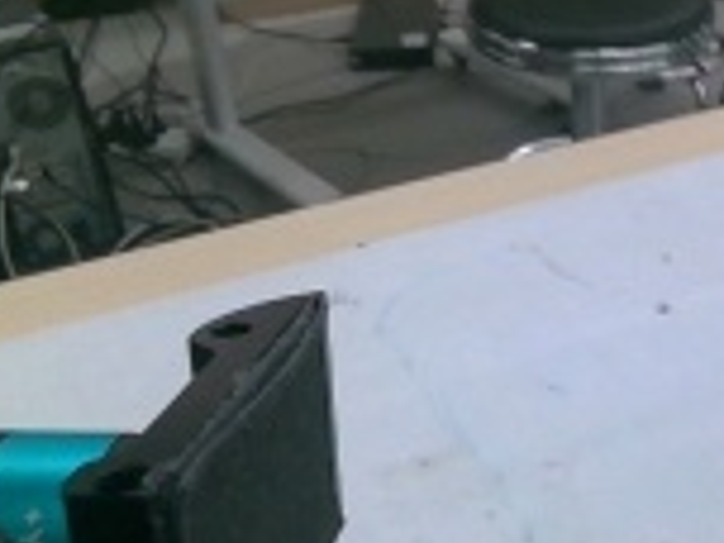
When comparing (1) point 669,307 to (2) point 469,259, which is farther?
(2) point 469,259

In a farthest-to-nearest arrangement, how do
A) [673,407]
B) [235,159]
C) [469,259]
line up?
1. [235,159]
2. [469,259]
3. [673,407]

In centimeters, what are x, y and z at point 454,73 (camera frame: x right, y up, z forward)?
(21.1, 43.5, 230.0)

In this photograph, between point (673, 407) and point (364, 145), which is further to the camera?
point (364, 145)

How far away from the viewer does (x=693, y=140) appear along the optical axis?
0.487 m

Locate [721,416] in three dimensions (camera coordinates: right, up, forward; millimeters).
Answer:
(111, -45, 304)

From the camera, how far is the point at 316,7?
264.6 centimetres

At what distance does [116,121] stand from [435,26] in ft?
2.454

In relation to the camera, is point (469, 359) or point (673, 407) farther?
point (469, 359)

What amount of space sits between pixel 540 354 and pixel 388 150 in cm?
169.3

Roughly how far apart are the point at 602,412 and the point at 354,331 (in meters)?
0.096

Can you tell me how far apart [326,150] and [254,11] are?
723 mm

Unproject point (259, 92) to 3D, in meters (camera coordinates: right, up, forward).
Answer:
(-0.202, 0.376, 2.286)

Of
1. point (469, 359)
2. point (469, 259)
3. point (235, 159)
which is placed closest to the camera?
point (469, 359)

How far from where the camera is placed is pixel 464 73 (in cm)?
229.4

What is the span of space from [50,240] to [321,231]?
1279 millimetres

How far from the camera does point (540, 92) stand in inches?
85.12

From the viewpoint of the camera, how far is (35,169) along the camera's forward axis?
5.436 ft

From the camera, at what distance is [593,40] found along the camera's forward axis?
120.3 cm

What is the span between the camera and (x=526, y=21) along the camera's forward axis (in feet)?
4.138

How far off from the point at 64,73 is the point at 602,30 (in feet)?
2.665

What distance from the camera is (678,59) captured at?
1.209m

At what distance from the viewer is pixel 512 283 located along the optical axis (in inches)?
15.02
